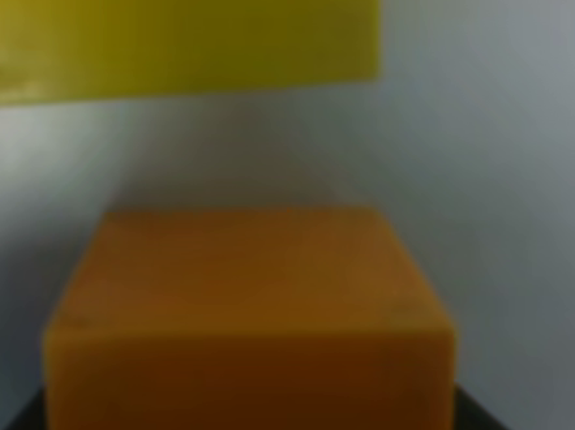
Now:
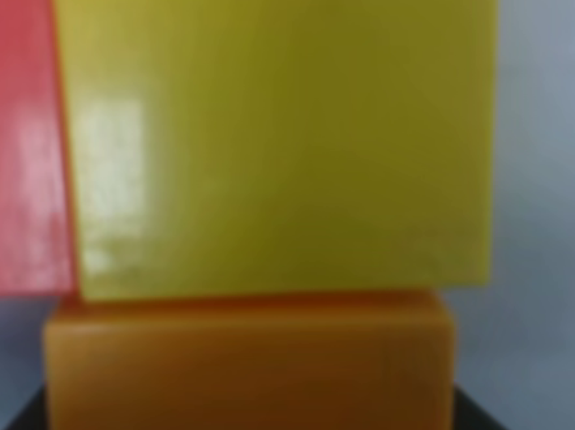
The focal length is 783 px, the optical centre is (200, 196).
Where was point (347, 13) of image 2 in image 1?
out of view
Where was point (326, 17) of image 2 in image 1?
out of view
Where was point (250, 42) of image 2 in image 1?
out of view
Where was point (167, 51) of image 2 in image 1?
out of view
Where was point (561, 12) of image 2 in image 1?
out of view
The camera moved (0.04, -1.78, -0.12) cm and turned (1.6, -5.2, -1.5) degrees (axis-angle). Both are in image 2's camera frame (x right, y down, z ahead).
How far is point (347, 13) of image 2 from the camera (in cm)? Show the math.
In image 1: out of view, so can't triangulate
Depth by eye ≈ 8.0 cm
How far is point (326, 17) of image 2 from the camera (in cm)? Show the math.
In image 1: out of view, so can't triangulate
Depth by eye ≈ 8.0 cm
